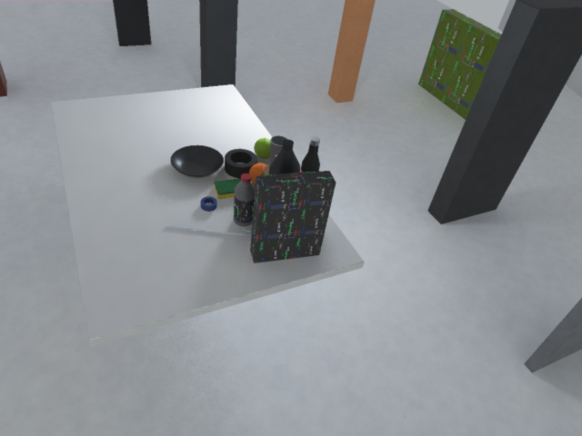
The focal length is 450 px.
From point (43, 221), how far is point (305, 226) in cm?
177.9

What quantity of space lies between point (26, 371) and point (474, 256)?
2.271m

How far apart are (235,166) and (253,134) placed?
30.0cm

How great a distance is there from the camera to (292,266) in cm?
130.3

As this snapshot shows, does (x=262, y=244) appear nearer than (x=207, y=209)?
Yes

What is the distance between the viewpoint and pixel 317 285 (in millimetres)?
2282

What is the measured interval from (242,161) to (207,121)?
314 mm

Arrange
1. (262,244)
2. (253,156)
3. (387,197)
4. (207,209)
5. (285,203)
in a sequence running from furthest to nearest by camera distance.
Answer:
(387,197)
(253,156)
(207,209)
(262,244)
(285,203)

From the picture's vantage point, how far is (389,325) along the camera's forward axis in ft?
7.050

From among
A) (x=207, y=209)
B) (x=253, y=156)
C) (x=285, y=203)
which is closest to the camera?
(x=285, y=203)

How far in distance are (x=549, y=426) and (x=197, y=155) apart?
1.794 meters

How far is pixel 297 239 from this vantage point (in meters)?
1.274

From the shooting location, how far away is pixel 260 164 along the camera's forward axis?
153.1 cm

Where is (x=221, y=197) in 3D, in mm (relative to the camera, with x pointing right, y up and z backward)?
(-229, 67, -1484)

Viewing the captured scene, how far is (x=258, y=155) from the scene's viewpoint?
1.662m

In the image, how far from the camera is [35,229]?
234.7 cm

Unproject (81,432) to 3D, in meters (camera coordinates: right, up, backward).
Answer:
(-0.762, -0.782, -1.638)

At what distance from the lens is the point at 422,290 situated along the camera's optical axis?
2.340 m

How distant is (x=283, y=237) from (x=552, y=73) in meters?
1.821

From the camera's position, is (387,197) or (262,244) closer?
(262,244)

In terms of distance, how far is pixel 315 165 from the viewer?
4.713 feet

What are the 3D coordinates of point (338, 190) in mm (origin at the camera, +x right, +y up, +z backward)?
(306, 178, -2892)
